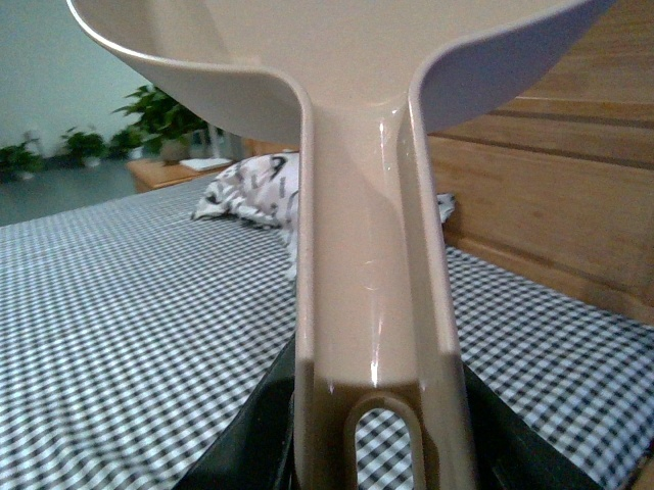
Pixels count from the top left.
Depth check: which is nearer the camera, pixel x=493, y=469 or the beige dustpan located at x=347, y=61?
pixel x=493, y=469
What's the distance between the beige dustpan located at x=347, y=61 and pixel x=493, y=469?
168 millimetres
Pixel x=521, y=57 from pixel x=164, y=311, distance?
731 millimetres
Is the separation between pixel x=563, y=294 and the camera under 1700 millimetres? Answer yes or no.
yes
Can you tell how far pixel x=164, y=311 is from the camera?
732 millimetres
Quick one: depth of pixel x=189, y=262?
899 millimetres
